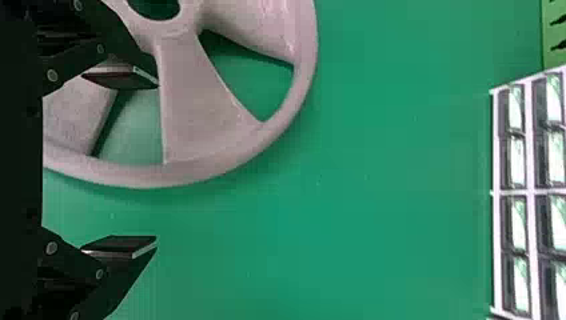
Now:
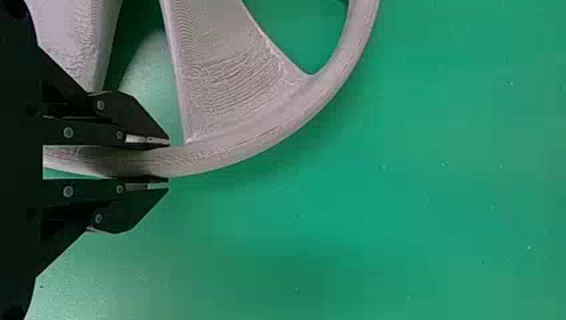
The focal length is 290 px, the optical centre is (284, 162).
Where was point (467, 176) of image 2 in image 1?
[387, 192]
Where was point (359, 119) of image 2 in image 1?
[301, 148]
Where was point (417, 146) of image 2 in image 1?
[346, 169]
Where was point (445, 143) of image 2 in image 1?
[368, 167]
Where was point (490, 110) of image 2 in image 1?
[402, 142]
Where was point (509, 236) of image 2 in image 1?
[422, 240]
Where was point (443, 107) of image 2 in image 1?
[366, 140]
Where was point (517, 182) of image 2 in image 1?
[426, 197]
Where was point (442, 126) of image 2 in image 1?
[365, 154]
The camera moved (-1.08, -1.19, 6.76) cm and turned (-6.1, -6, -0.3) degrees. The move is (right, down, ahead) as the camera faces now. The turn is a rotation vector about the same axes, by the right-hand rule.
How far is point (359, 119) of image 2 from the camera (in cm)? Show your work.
Match in image 1: (301, 148)
Lens distortion: small
With the camera's turn undone = (301, 148) rotated by (6.1, 6, 0.3) degrees = (332, 117)
Disparity in x = 332 - 359 = -27 px
Pixels from centre = 332 - 284 = 48 px
Depth = (focal length × move right - pixels from centre × move ahead) / disparity = (290 × (-1.08) - 48 × 6.76) / (-27) = (-313.2 - 324.48) / (-27) = -637.68 / (-27) = 23.6 cm
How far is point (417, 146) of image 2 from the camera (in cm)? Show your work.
Match in image 1: (346, 169)
Lens distortion: small
With the camera's turn undone = (346, 169) rotated by (6.1, 6, 0.3) degrees = (379, 138)
Disparity in x = 379 - 417 = -38 px
Pixels from centre = 379 - 284 = 95 px
Depth = (focal length × move right - pixels from centre × move ahead) / disparity = (290 × (-1.08) - 95 × 6.76) / (-38) = (-313.2 - 642.2) / (-38) = -955.4 / (-38) = 25.1 cm
